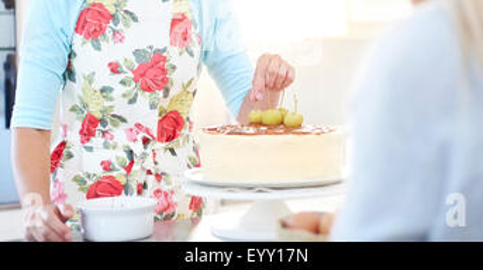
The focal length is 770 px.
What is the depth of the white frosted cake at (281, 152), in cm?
118.7
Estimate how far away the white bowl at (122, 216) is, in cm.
104.0
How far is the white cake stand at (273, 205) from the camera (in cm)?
109.9
